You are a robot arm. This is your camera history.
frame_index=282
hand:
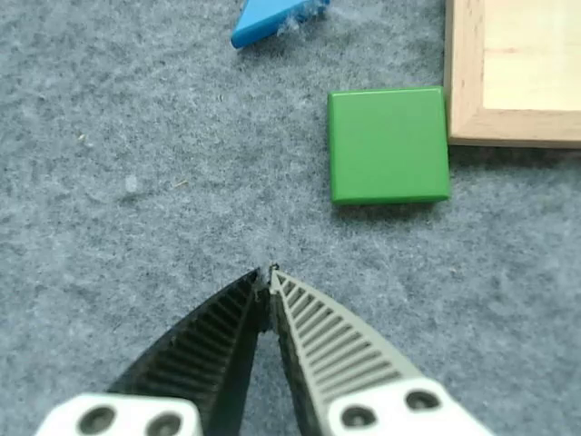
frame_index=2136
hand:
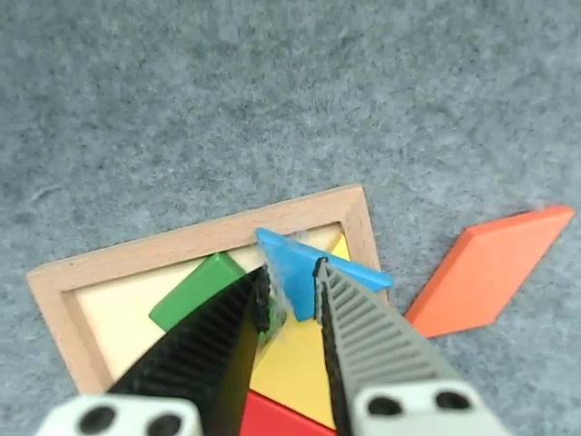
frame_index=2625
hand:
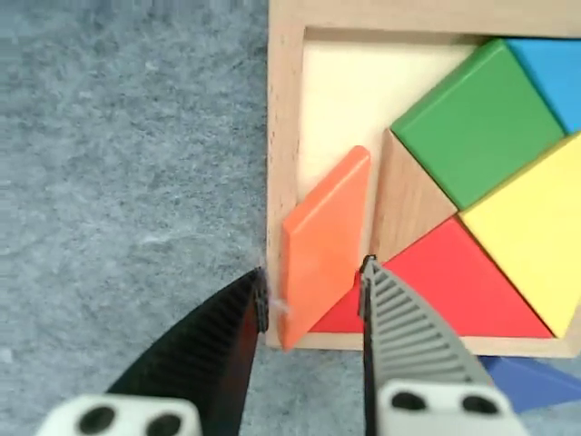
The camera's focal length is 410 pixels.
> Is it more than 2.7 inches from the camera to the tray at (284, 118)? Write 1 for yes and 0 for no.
1
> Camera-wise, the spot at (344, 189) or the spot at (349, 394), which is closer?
the spot at (344, 189)
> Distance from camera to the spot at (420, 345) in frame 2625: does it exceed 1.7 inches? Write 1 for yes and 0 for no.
1
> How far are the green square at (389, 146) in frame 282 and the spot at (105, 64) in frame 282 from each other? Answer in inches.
approximately 4.0 inches
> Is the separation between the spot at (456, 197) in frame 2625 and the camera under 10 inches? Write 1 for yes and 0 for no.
1
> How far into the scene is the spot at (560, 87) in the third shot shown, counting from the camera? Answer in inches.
approximately 4.4 inches
